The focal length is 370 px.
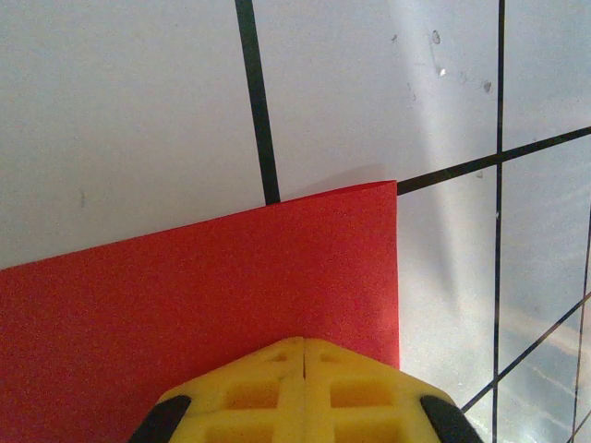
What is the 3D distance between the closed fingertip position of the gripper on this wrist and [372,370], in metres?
0.03

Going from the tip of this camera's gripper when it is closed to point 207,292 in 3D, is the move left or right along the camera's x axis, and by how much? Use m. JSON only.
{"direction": "left", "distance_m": 0.019}

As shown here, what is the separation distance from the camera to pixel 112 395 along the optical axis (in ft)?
0.23

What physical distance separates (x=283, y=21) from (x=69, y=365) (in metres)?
0.08

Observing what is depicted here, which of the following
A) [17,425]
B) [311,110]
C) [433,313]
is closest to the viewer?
[17,425]

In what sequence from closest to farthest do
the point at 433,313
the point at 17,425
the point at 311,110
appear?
the point at 17,425
the point at 311,110
the point at 433,313

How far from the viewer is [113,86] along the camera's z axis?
0.203 feet

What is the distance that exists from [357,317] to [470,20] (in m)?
0.10

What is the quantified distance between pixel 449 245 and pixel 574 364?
171 millimetres

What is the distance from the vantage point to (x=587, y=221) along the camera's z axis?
0.20 m

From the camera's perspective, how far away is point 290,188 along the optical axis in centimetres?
8.6

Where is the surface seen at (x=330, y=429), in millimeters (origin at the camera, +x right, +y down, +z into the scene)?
(6, 32, 56)

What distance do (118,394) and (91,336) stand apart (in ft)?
0.04

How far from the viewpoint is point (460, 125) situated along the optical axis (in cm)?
12.0

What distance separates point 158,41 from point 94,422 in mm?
72

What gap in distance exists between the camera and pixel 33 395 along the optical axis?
6.3 cm

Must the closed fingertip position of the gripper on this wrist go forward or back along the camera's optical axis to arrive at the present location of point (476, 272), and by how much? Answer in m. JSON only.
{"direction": "forward", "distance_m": 0.046}

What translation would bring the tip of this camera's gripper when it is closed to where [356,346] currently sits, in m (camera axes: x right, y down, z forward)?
(0.017, 0.001, 0.010)

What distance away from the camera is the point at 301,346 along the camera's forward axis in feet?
0.28

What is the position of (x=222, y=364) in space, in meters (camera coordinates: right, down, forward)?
(-0.016, 0.031, 0.081)

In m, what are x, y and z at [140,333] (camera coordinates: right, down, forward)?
(-0.030, 0.022, 0.071)

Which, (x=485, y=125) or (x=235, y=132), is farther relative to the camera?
(x=485, y=125)

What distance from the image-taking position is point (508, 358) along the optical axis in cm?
16.8

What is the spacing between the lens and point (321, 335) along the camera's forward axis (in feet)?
0.31

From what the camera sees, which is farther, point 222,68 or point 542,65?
point 542,65

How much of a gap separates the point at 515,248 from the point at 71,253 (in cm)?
16.2

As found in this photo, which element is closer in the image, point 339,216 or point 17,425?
point 17,425
